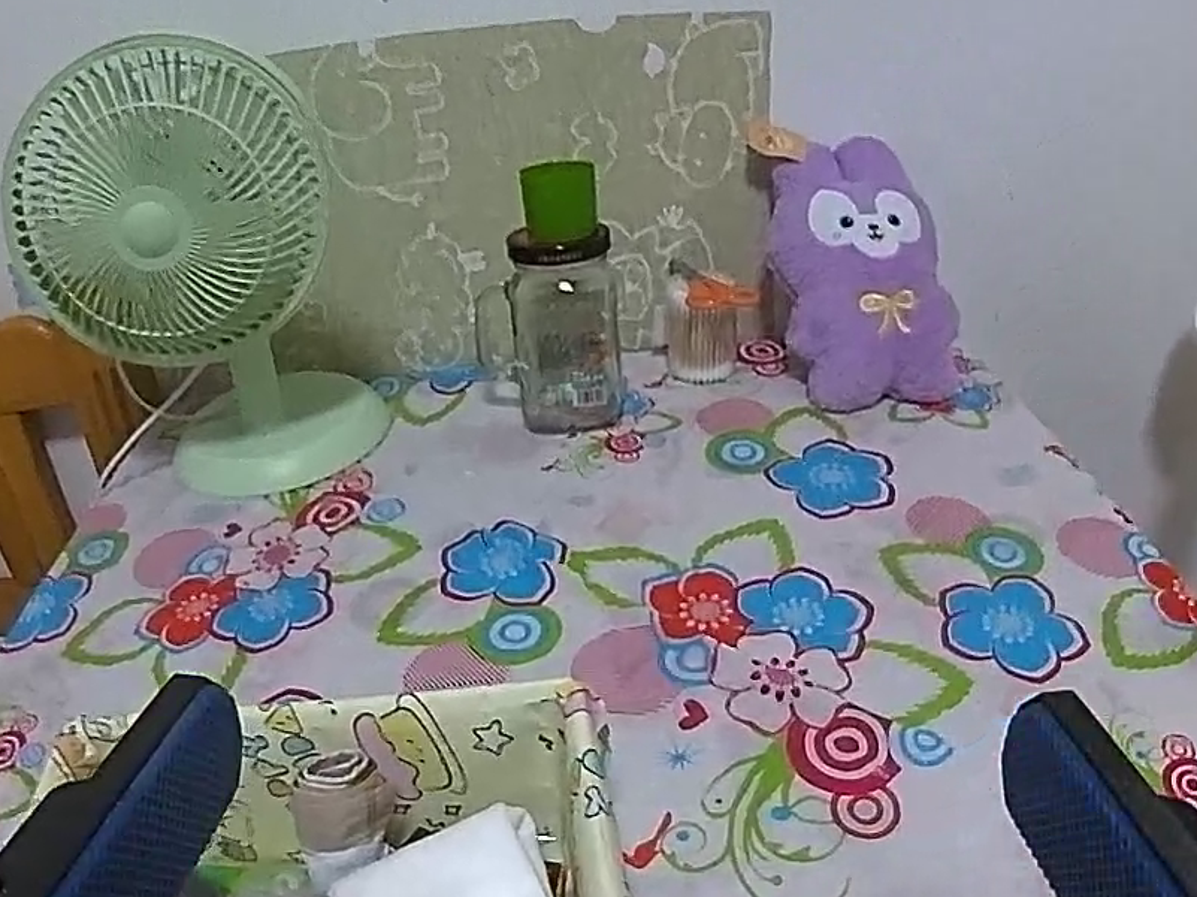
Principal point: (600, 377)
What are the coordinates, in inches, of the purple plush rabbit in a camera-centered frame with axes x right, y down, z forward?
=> (7.3, -3.7, 25.9)
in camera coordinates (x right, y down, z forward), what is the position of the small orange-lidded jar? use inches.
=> (2.8, -2.7, 28.2)
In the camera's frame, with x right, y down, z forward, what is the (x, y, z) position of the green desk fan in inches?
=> (-9.9, -3.8, 19.7)
